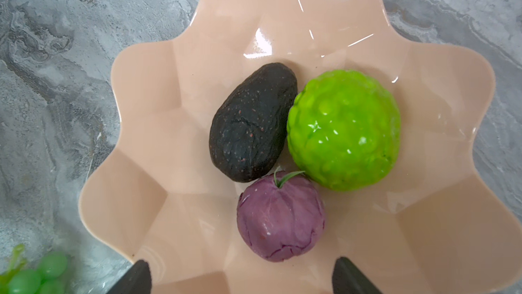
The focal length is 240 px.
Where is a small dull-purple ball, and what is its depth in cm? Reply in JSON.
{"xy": [280, 215], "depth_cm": 14.0}
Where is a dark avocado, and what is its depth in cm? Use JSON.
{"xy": [247, 135], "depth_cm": 16.1}
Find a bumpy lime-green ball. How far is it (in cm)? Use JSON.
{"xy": [343, 126], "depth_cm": 13.2}
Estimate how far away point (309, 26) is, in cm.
19.5
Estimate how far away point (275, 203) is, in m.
0.142
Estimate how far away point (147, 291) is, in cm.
8.7
